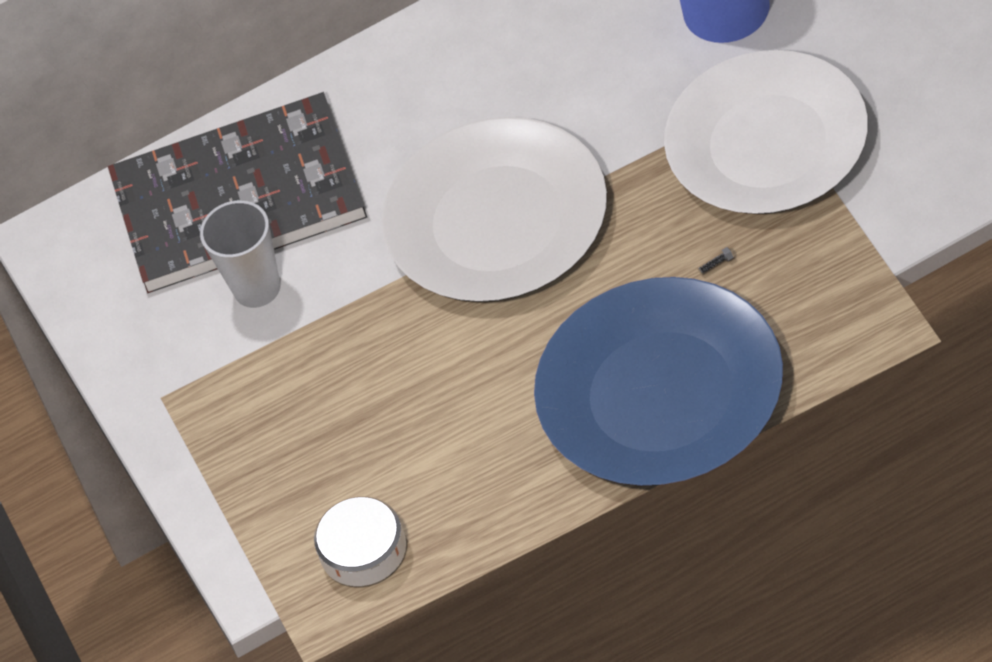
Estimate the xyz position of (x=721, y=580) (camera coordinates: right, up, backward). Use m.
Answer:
(0.264, -0.292, -4.959)

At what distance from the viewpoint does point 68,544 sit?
5.15m

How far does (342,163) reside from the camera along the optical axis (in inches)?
170.51

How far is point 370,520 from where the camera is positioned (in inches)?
159.56

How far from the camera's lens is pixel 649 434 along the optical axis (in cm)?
409.0

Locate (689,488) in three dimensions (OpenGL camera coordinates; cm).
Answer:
(23.0, -18.8, -504.0)

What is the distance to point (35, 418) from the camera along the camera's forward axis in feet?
17.30

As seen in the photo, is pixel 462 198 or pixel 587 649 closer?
pixel 462 198

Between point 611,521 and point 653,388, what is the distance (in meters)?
0.93

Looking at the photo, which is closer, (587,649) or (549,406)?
(549,406)

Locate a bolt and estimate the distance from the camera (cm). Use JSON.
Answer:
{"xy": [717, 260], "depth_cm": 418.8}

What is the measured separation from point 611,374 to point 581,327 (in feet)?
0.19

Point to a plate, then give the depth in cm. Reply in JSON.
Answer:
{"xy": [766, 131], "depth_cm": 427.6}

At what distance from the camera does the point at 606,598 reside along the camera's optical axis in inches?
195.79

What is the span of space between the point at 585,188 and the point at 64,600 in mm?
1144

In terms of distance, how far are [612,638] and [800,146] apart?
88.9 cm

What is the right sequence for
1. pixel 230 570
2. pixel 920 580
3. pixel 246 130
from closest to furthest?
pixel 230 570 < pixel 246 130 < pixel 920 580

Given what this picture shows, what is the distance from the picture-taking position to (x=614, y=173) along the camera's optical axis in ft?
14.06

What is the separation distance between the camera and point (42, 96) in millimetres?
4480
